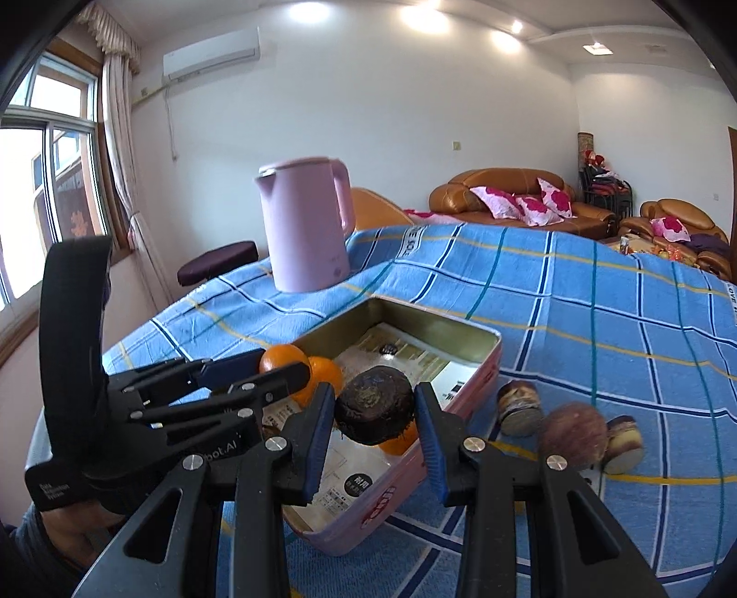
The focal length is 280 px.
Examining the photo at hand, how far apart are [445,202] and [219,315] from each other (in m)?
2.29

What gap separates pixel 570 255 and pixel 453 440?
0.39 m

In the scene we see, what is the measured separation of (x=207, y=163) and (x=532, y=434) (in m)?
2.42

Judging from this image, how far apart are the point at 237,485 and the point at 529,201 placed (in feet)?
9.07

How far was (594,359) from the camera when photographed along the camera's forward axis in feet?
0.71

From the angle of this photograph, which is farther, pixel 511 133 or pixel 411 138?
pixel 511 133

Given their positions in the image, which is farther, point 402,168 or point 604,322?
point 402,168

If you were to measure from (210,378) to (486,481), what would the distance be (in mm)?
167

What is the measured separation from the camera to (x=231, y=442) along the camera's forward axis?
92 millimetres

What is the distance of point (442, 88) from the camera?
2.00 metres

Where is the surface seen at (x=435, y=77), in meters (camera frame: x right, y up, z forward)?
(0.607, 2.293, 1.929)

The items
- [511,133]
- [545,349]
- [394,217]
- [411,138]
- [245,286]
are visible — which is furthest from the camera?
[511,133]

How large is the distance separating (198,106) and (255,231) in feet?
4.03

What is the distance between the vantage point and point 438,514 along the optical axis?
13.6 cm

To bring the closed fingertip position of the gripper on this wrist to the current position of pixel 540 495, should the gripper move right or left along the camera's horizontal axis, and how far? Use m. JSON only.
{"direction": "right", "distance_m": 0.045}

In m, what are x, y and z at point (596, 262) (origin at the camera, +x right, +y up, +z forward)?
(0.324, 0.079, 0.308)

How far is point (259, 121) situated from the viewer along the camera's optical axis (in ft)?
5.55

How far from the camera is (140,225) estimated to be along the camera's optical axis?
1420mm

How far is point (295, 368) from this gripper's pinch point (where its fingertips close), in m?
0.06

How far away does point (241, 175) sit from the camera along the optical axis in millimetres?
1837

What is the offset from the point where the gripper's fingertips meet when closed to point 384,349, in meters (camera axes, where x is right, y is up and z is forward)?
(0.012, 0.003, 0.158)

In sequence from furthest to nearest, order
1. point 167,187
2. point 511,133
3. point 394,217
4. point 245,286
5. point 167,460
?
point 511,133
point 167,187
point 394,217
point 245,286
point 167,460

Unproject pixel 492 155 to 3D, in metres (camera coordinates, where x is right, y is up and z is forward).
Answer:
(1.280, 1.720, 2.463)

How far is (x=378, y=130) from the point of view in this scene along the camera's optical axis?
2.05m

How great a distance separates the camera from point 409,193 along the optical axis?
239.8 centimetres

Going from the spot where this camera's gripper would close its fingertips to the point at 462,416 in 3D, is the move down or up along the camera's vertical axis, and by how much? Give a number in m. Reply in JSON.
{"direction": "down", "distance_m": 0.030}

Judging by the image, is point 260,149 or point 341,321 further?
point 260,149
